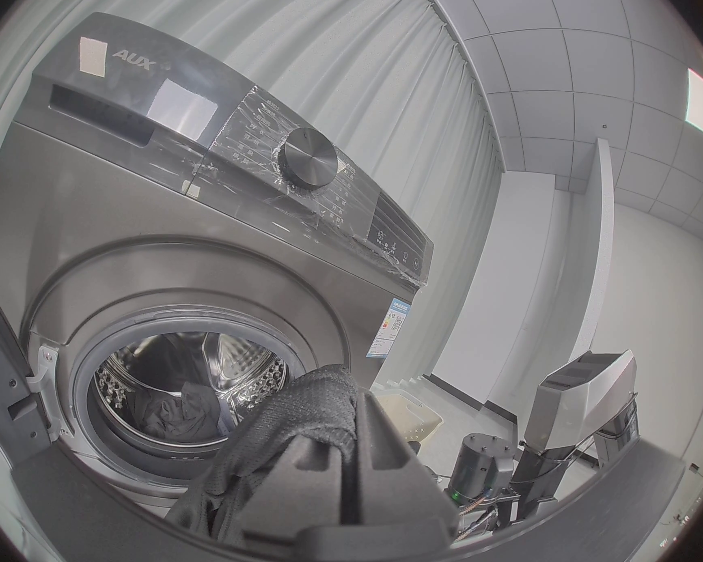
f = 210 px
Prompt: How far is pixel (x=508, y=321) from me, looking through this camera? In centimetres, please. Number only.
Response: 199.4

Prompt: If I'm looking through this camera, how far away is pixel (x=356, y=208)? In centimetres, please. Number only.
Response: 24.0

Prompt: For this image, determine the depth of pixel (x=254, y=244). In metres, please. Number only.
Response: 0.181

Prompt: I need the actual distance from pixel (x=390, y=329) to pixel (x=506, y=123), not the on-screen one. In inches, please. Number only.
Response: 112.8

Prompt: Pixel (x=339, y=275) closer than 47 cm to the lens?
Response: Yep.

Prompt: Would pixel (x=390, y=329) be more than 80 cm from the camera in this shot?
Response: Nope.

